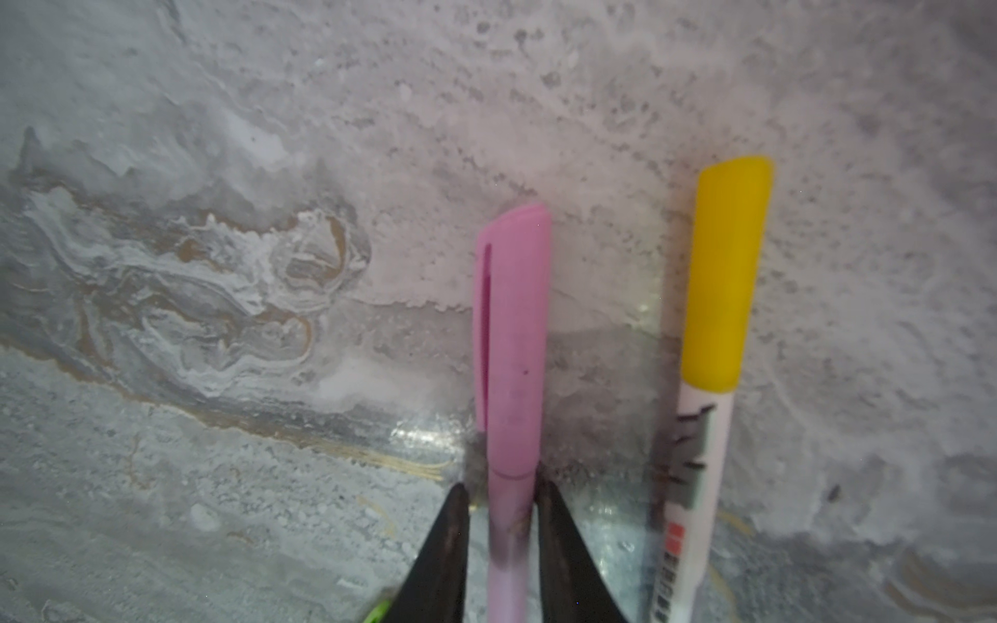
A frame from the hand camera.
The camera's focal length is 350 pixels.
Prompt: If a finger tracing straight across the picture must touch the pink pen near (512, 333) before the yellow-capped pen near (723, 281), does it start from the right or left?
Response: left

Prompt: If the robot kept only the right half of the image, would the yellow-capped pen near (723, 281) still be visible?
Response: yes

